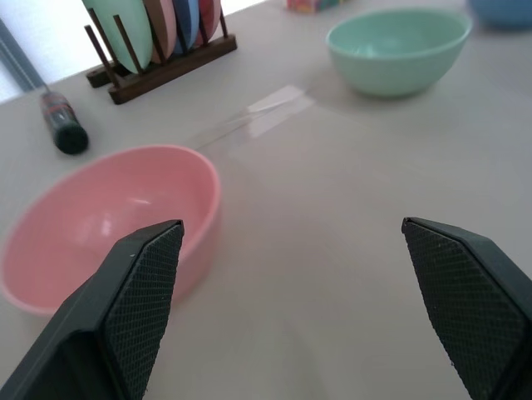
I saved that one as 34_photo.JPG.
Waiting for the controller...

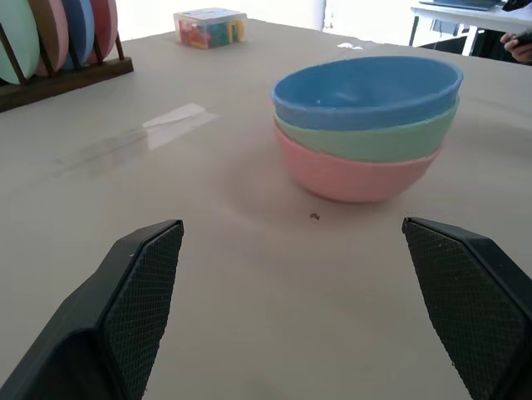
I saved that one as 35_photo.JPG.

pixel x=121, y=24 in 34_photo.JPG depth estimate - 446 mm
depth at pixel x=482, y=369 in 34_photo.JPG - 67 mm
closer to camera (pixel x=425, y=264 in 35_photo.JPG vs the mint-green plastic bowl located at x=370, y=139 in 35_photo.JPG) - pixel x=425, y=264 in 35_photo.JPG
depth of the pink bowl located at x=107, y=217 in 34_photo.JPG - 262 mm
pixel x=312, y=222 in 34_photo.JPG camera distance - 239 mm
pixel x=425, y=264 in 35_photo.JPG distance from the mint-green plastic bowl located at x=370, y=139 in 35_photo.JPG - 132 mm
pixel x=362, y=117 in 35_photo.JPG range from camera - 200 mm
